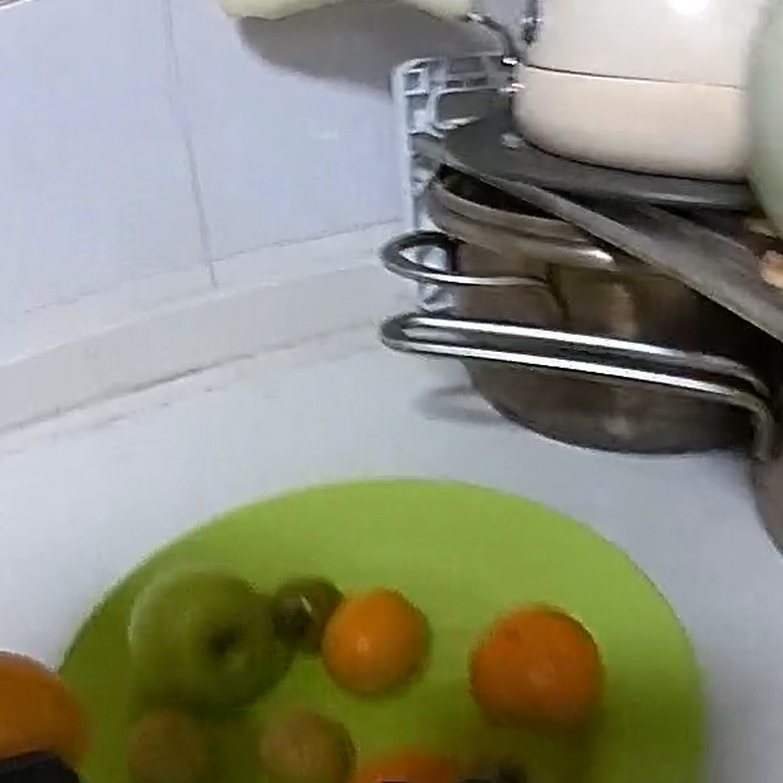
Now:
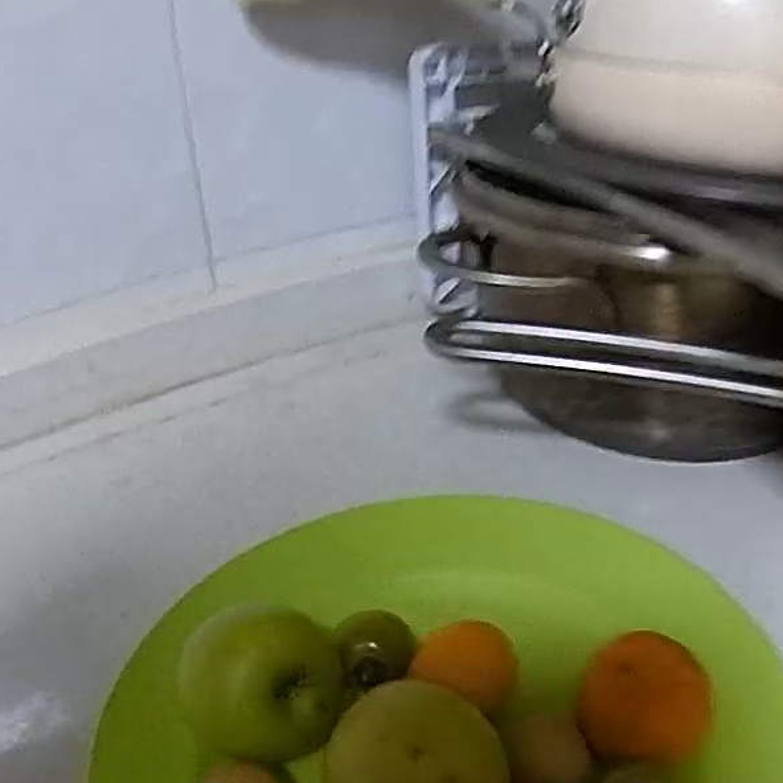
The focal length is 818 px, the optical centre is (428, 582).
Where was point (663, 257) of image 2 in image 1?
[607, 257]
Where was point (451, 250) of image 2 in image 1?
[412, 252]
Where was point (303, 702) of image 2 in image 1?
[237, 658]
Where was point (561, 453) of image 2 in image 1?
[520, 444]
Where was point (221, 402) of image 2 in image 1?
[215, 391]
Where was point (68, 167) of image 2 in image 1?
[76, 171]
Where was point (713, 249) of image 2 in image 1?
[639, 247]
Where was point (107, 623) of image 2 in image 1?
[88, 586]
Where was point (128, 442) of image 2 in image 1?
[127, 425]
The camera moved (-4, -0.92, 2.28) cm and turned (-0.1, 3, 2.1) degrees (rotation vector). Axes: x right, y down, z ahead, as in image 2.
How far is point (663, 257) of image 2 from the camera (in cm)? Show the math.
Same point in image 1: (607, 257)
Lens distortion: too large to triangulate
Estimated depth: about 28.6 cm
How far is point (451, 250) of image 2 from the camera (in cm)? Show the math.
Same point in image 1: (412, 252)
Lens distortion: too large to triangulate
Estimated depth: about 35.2 cm
